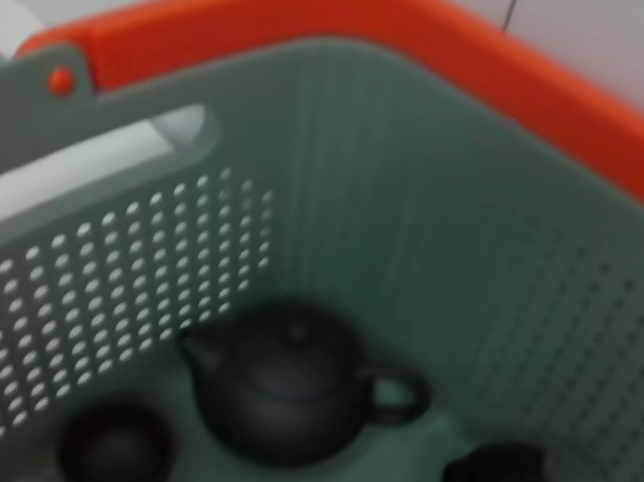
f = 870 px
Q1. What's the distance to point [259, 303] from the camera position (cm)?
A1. 40.1

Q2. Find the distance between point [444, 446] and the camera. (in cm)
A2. 39.3

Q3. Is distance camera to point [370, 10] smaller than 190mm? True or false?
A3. false

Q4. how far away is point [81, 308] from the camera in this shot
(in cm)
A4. 33.3

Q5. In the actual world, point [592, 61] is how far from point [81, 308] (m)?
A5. 0.206

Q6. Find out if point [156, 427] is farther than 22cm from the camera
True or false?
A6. true

